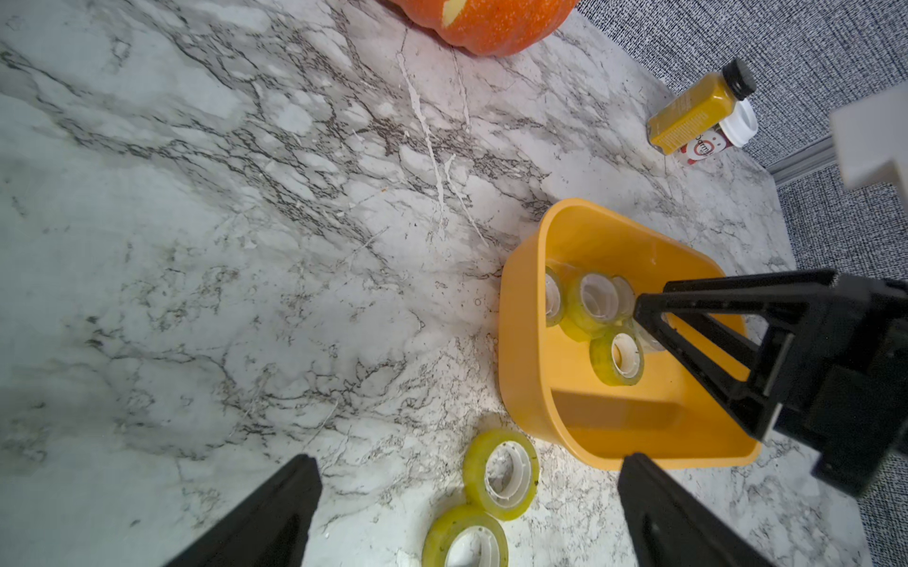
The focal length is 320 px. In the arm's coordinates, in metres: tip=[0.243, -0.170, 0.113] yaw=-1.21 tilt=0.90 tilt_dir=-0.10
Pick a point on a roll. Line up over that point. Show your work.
Roll: at (506, 504)
Where the gripper would land: (376, 433)
Offset right in the picture ≈ 0.077 m
Offset up in the picture ≈ -0.039 m
Picture right, in the arm's axes = (cos(yaw), sin(yaw)) = (cos(-1.21), sin(-1.21)) = (0.353, -0.936)
Picture up, in the arm's axes = (-sin(yaw), cos(yaw)) = (0.936, 0.353)
Move = offset right × picture right + offset up × picture up = 0.077 × (0.353, -0.936) + (-0.039) × (0.936, 0.353) = (-0.009, -0.086) m
Goal = tip + move = (0.243, -0.170) + (-0.009, -0.086) = (0.234, -0.256) m
Length of the move = √((-0.009)² + (-0.086)²) = 0.086 m
Already lined up (within 0.02 m)? 0.086 ≥ 0.02, so no
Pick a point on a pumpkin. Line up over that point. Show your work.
Pumpkin: at (490, 26)
Where the gripper would land: (376, 433)
Offset right in the picture ≈ 0.049 m
Offset up in the picture ≈ 0.267 m
Picture right, in the arm's axes = (cos(yaw), sin(yaw)) = (cos(-1.21), sin(-1.21)) = (0.353, -0.936)
Picture up, in the arm's axes = (-sin(yaw), cos(yaw)) = (0.936, 0.353)
Move = offset right × picture right + offset up × picture up = 0.049 × (0.353, -0.936) + 0.267 × (0.936, 0.353) = (0.267, 0.048) m
Goal = tip + move = (0.243, -0.170) + (0.267, 0.048) = (0.510, -0.122) m
Length of the move = √(0.267² + 0.048²) = 0.271 m
Already lined up (within 0.02 m)? 0.271 ≥ 0.02, so no
